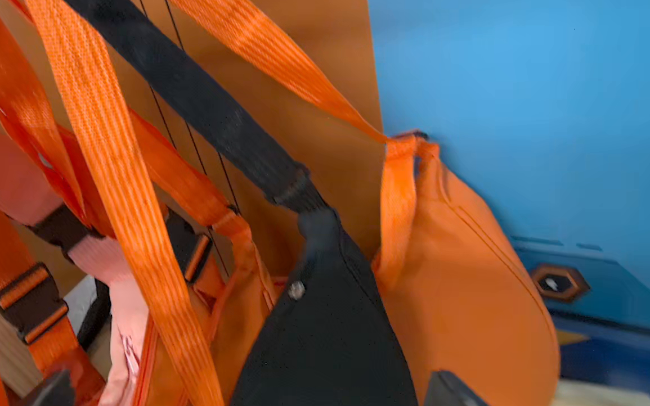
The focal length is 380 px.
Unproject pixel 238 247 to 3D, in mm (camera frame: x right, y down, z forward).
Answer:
(-83, 38, 343)

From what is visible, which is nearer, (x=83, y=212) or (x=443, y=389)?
(x=443, y=389)

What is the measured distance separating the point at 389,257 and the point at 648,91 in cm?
19.1

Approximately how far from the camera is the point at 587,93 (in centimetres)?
29.5

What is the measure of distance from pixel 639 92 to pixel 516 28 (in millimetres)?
83

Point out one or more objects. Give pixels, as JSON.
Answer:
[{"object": "black bag", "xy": [318, 373]}]

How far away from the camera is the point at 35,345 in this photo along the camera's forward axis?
0.295 m

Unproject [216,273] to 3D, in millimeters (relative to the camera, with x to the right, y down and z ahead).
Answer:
(-101, 59, 332)

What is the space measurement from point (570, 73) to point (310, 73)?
7.36 inches

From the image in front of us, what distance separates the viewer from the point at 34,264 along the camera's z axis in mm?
276

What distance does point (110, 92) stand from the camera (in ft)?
0.468

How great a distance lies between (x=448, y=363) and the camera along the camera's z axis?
0.343 meters

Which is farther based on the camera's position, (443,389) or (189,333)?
(189,333)

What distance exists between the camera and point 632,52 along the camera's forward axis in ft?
0.901

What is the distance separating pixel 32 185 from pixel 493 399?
38.3 centimetres

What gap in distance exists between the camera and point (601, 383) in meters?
0.443

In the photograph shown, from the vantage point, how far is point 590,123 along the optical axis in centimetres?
30.6

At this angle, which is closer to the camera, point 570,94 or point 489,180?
point 570,94
